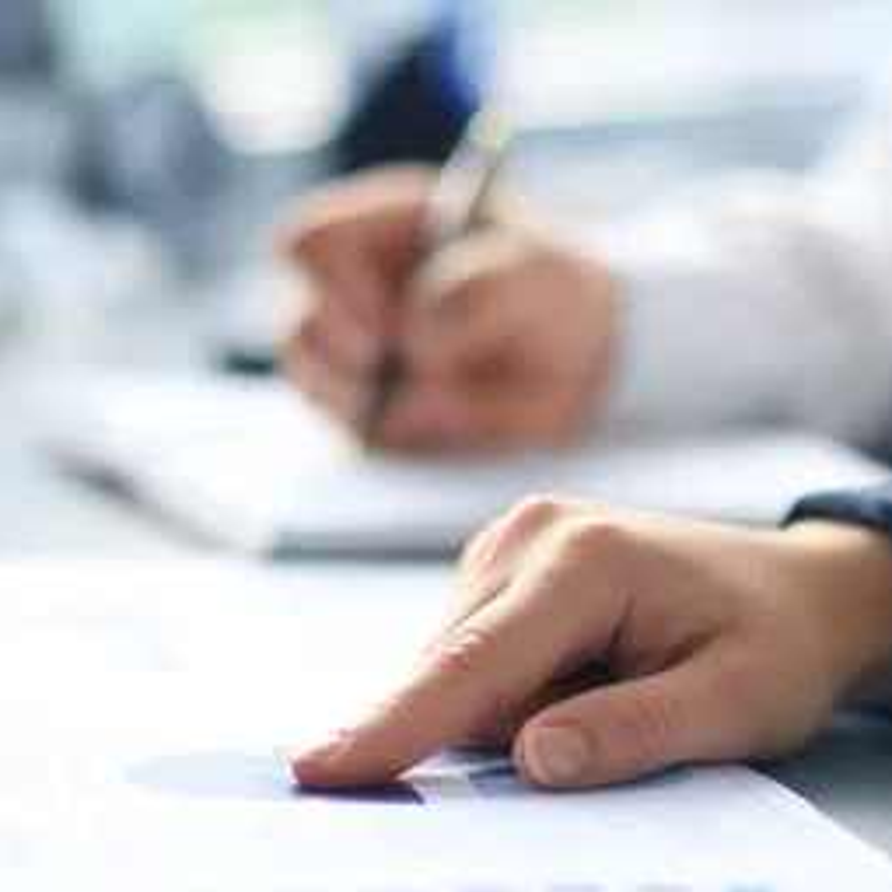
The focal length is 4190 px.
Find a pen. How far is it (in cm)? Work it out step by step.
Location: (446, 229)
Endpoints: (358, 439), (494, 113)
Apparent span = sqrt((494 - 358)^2 + (439 - 113)^2) = 353 px
True span: about 10.0 cm
Distance = focal length * true span / apparent span = 4190 * 10.0 / 353 = 118.7 cm
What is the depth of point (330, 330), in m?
1.149
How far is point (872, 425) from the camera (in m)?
1.201
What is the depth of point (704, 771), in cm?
79.6
